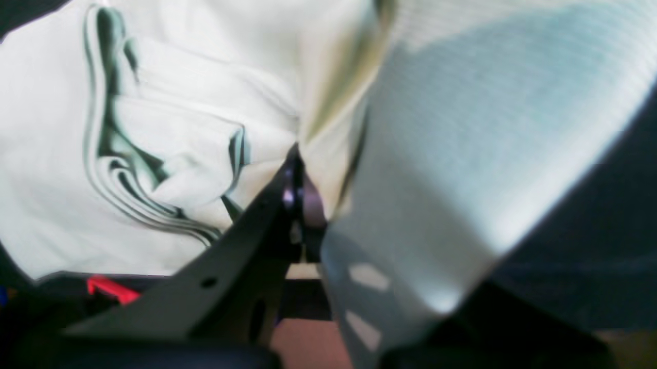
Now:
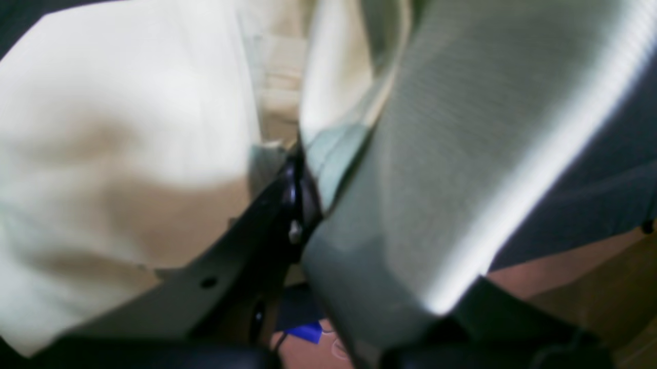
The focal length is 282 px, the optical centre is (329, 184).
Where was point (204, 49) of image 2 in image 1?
[66, 63]
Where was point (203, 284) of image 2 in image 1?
on the gripper
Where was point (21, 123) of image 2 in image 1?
out of view
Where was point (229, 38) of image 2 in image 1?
[78, 53]
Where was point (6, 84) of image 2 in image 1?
out of view
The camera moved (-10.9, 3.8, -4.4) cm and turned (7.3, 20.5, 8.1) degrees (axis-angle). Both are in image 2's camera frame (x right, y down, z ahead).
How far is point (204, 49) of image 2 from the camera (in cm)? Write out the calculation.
In image 1: (66, 63)
Lens distortion: small
With the camera's turn undone = (66, 63) rotated by (-7.3, -20.5, -8.1) degrees = (-233, 111)
Disparity in x = -233 − 204 = -437 px
Pixels from centre = -233 − 329 = -562 px
Depth = (focal length × move right − pixels from centre × move ahead) / disparity = (282 × (-10.9) − (-562) × (-4.4)) / (-437) = (-3073.8 − 2472.8) / (-437) = -5546.6 / (-437) = 12.7 cm
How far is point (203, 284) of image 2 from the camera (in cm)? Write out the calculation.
In image 1: it moves with the camera, so can't triangulate
Depth by eye ≈ 5.7 cm
